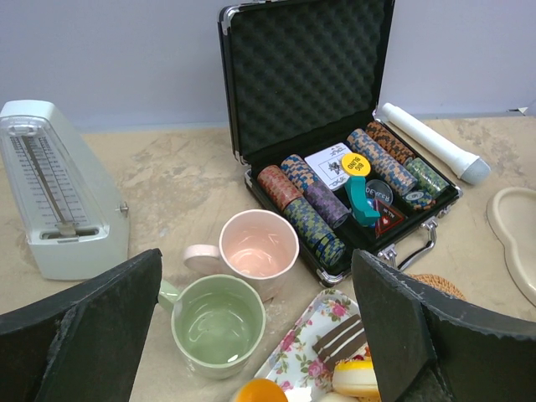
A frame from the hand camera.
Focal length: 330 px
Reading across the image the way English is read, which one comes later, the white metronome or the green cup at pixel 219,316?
the green cup

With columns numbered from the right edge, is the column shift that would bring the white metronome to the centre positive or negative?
negative

